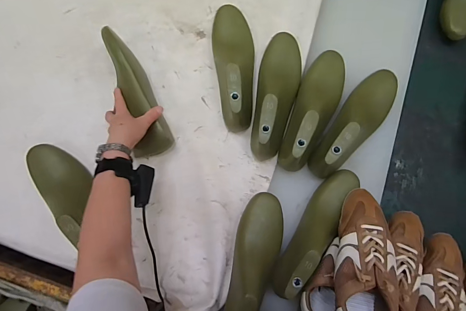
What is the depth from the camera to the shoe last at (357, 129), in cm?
54.7
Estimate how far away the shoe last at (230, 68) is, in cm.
56.0
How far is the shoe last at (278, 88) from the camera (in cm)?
55.0
